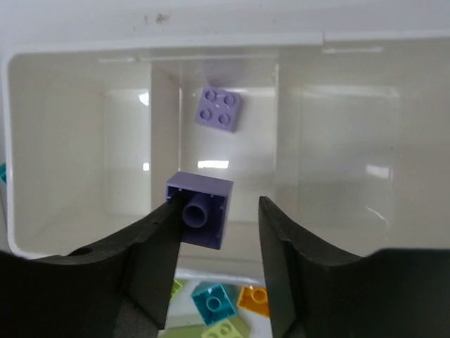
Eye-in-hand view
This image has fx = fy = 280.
Measured left/right from the fingertips, the purple brick near (201, 208) sits 0.8 centimeters left.
Only counting the approach direction, the long white three-compartment tray near (225, 41) is forward of the fingertip plane by 7.2 centimeters.
For the fingers to line up with the long white three-compartment tray near (225, 41), the hand should shift 0.2 centimeters right.
